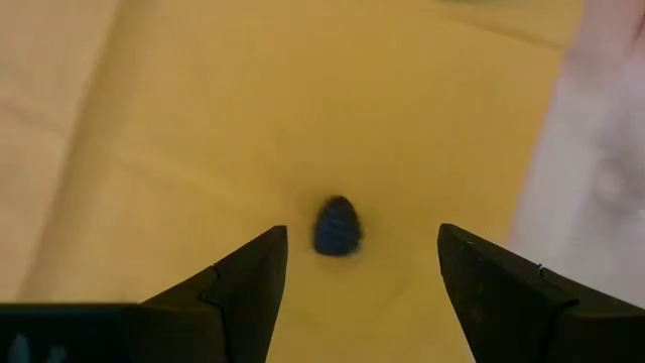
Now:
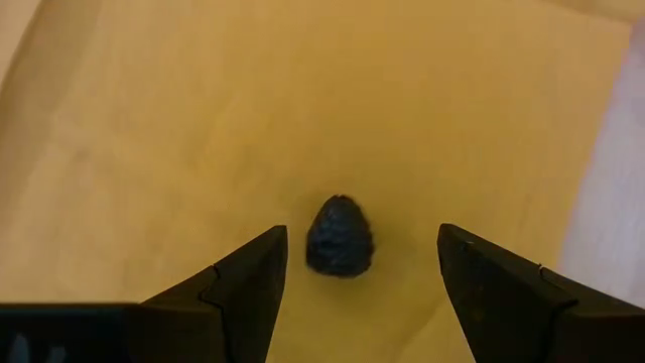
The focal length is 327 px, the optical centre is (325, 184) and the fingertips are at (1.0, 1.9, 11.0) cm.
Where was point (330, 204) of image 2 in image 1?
[328, 202]
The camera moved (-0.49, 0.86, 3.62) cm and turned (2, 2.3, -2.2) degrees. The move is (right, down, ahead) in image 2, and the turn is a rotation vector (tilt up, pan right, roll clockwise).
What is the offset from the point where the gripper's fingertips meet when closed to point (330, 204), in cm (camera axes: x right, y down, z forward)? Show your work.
Same point in image 1: (328, 202)
Lens distortion: small, but the parallax is too slight for a reliable depth
Depth by eye ~ 11.4 cm
Right of the camera = (x - centre x) * depth / focal length = (330 - 325) * 11.4 / 327 = 0.2 cm
Down from the camera = (y - centre y) * depth / focal length = (204 - 184) * 11.4 / 327 = 0.7 cm
Offset = (right, down, depth) - fingertips = (0.2, 0.7, 11.4) - (1.0, 1.9, 11.0) = (-0.8, -1.2, 0.4) cm
Between the fingers? maybe
